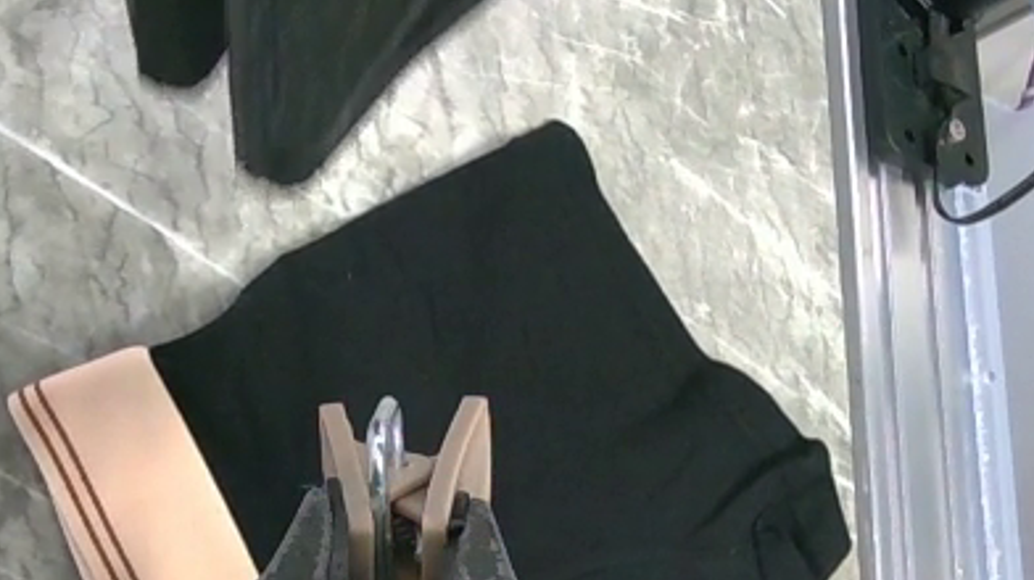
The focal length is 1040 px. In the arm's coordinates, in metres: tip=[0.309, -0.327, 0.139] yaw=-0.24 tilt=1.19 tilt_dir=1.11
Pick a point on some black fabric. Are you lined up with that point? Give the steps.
Black fabric: at (673, 523)
Where the gripper would land if lowered vertically: (197, 576)
Error right in the image ~ 0.151 m
Error up in the image ~ 0.025 m
Image right, in the arm's axes = (cos(yaw), sin(yaw)) = (cos(-0.24), sin(-0.24)) = (0.971, -0.238)
Image up, in the arm's axes = (-sin(yaw), cos(yaw)) = (0.238, 0.971)
Move = error right * image right + error up * image up = 0.151 * (0.971, -0.238) + 0.025 * (0.238, 0.971) = (0.153, -0.012) m
Goal = tip + move = (0.309, -0.327) + (0.153, -0.012) = (0.462, -0.339) m
Length of the move = sqrt(0.153**2 + (-0.012)**2) = 0.153 m
Lined up (within 0.02 m)? 0.153 >= 0.02, so no
